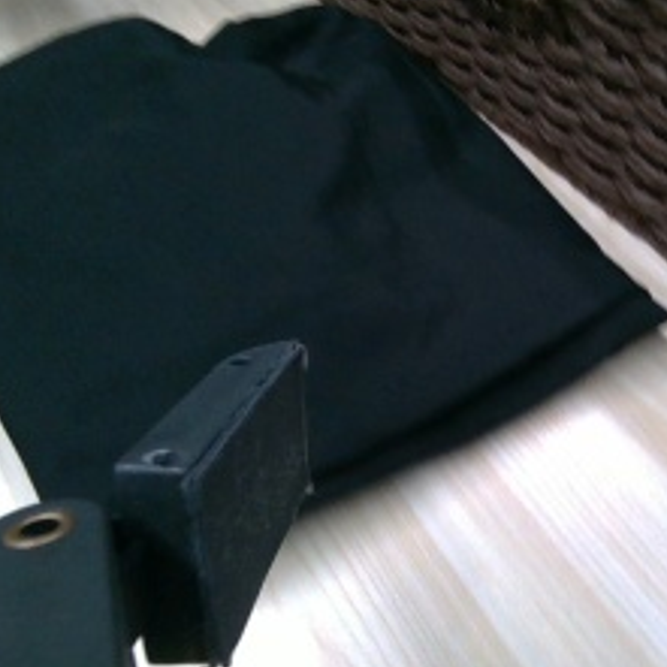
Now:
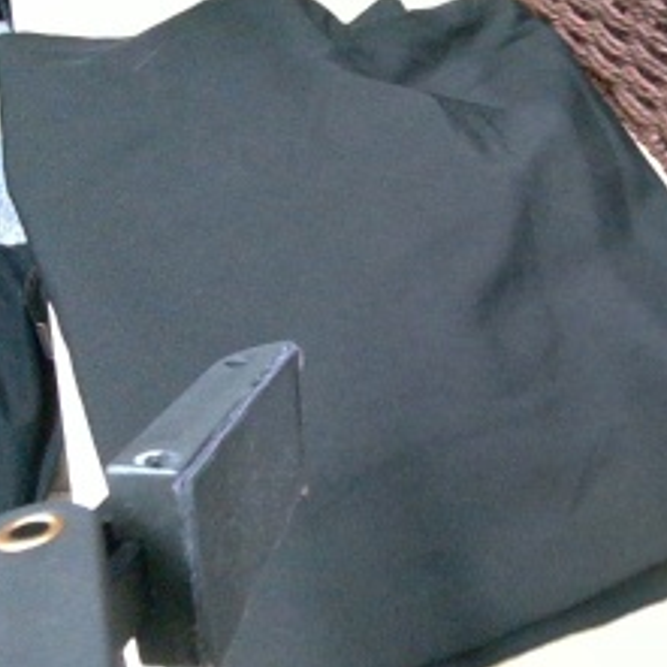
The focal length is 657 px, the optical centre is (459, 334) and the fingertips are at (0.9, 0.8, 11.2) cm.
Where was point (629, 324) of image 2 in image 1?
[460, 214]
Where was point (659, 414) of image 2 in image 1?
[491, 270]
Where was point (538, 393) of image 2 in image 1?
[382, 266]
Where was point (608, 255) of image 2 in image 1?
[438, 170]
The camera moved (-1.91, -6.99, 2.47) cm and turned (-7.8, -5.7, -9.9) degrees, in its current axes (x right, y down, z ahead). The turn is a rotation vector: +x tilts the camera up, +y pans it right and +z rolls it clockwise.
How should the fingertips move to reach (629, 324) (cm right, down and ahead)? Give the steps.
Same point in image 1: (460, 214)
Lens distortion: small
Without the rotation = (460, 214) rotated by (7.8, 5.7, 9.9) degrees = (556, 126)
Disparity in y = 126 - 324 = -198 px
Pixels from centre = 126 - 334 = -208 px
Depth = (focal length * move down - pixels from centre * move ahead) / disparity = (657 * (-6.99) - (-208) * 2.47) / (-198) = (-4592.43 - (-513.76)) / (-198) = -4078.67 / (-198) = 20.6 cm
Right of the camera = (x - centre x) * depth / focal length = (629 - 459) * 20.6 / 657 = 5.3 cm
Down from the camera = (y - centre y) * depth / focal length = (324 - 334) * 20.6 / 657 = -0.3 cm
From the fingertips = (right, down, depth) - fingertips = (5.3, -0.3, 20.6) - (0.9, 0.8, 11.2) = (4.4, -1.1, 9.4) cm
Between the fingers? no
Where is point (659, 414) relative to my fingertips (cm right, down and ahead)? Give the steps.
Same point in image 1: (491, 270)
Lens distortion: small
Without the rotation = (491, 270) rotated by (7.8, 5.7, 9.9) degrees = (577, 190)
Disparity in y = 190 - 414 = -224 px
Pixels from centre = 190 - 334 = -144 px
Depth = (focal length * move down - pixels from centre * move ahead) / disparity = (657 * (-6.99) - (-144) * 2.47) / (-224) = (-4592.43 - (-355.68)) / (-224) = -4236.75 / (-224) = 18.9 cm
Right of the camera = (x - centre x) * depth / focal length = (659 - 459) * 18.9 / 657 = 5.8 cm
Down from the camera = (y - centre y) * depth / focal length = (414 - 334) * 18.9 / 657 = 2.3 cm
From the fingertips = (right, down, depth) - fingertips = (5.8, 2.3, 18.9) - (0.9, 0.8, 11.2) = (4.9, 1.5, 7.7) cm
Between the fingers? no
